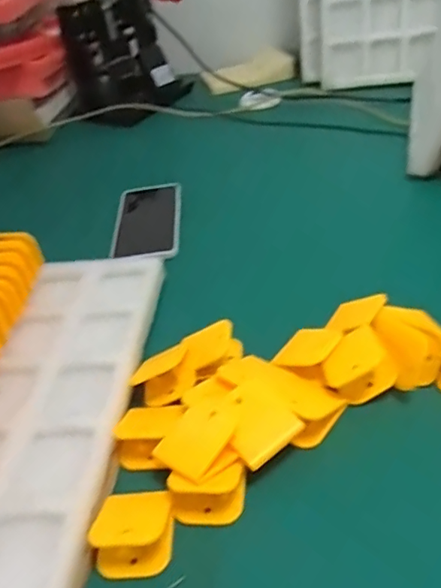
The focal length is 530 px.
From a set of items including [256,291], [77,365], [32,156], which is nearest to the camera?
[77,365]

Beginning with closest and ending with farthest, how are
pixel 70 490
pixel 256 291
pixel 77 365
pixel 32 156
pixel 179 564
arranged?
1. pixel 70 490
2. pixel 179 564
3. pixel 77 365
4. pixel 256 291
5. pixel 32 156

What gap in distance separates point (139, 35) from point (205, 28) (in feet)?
0.424

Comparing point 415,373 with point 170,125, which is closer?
point 415,373

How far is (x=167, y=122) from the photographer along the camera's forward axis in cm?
97.3

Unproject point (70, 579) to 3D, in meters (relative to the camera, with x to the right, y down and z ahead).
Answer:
(-0.089, 0.169, 0.312)

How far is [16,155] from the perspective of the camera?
917mm

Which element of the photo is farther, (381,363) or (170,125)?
(170,125)

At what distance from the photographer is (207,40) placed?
105.6 centimetres

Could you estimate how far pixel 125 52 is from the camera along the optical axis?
100.8 cm

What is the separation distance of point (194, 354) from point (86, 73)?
74.5cm

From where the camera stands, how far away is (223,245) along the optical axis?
2.380ft

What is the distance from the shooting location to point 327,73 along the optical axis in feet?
3.176

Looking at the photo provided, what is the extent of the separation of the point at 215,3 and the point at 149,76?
0.192 meters

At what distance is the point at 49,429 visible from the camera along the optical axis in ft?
1.332

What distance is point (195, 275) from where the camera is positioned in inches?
28.00

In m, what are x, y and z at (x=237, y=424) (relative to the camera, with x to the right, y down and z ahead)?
(0.012, 0.091, 0.366)

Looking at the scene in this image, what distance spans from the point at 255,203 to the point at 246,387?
0.407 m

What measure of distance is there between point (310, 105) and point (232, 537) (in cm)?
75.1

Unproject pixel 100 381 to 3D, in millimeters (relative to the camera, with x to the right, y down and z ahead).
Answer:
(-99, 72, 436)

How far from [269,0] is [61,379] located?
92.8 cm

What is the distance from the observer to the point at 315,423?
1.294 feet

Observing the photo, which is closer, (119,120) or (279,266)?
(279,266)
